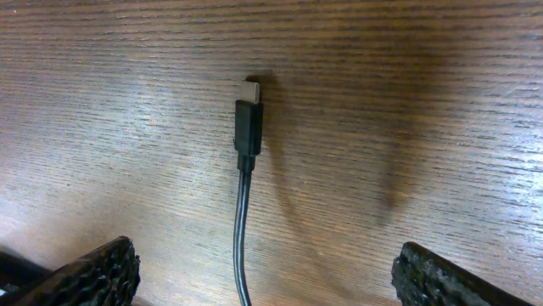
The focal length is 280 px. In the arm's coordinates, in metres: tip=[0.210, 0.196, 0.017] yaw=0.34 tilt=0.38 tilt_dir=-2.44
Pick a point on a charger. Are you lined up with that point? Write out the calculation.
Charger: at (239, 229)
Spot straight below the gripper: (291, 202)
Gap right in the image ≈ -0.016 m
Gap up in the image ≈ -0.007 m
Image right, in the arm's axes = (cos(yaw), sin(yaw)) = (cos(0.34), sin(0.34)) = (0.943, 0.333)
Image up, in the arm's axes = (-sin(yaw), cos(yaw)) = (-0.333, 0.943)
Move = gap right × image right + gap up × image up = -0.016 × (0.943, 0.333) + (-0.007) × (-0.333, 0.943) = (-0.013, -0.012) m
Target = tip + move = (0.210, 0.196) + (-0.013, -0.012) = (0.197, 0.184) m
Length of the move = √((-0.013)² + (-0.012)²) = 0.018 m
Lined up (within 0.02 m)? 0.018 < 0.02, so yes
